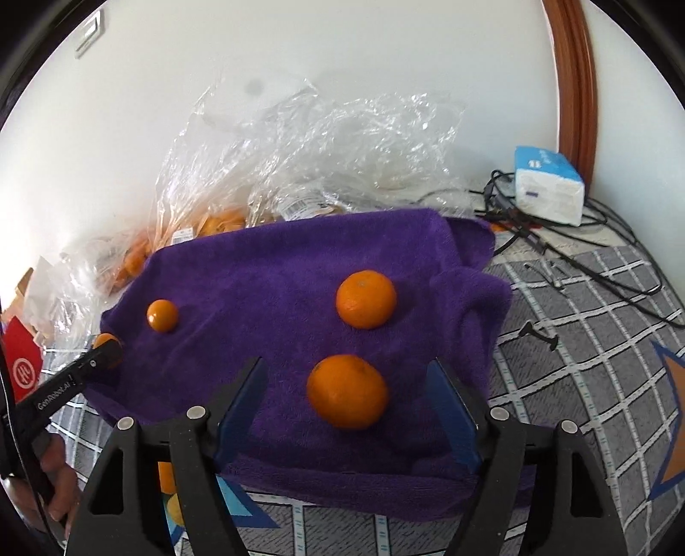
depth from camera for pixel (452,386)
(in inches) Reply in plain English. The z-distance from the camera to pixel (452,386) is 3.4 inches.
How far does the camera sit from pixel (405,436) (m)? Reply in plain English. In camera coordinates, pixel (405,436) has a depth of 0.118 metres.
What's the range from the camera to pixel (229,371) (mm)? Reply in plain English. Along the camera's viewing axis, pixel (229,371) is 168 millimetres out.
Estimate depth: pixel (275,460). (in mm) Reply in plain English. The depth of pixel (275,460) is 119 millimetres.
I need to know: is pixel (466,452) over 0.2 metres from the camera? Nope
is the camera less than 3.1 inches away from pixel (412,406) Nope
